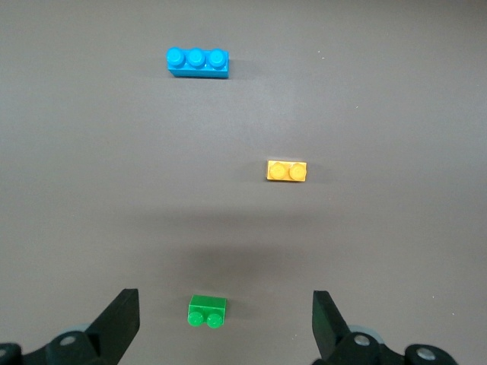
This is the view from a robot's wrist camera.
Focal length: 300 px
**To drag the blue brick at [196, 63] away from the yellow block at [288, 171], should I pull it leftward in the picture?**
yes

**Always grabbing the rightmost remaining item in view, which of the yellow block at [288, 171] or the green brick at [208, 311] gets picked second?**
the green brick

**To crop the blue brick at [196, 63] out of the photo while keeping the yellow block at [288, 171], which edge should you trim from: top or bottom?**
top

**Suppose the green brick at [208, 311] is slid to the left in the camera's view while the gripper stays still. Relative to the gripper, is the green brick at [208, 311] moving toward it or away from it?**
away from it

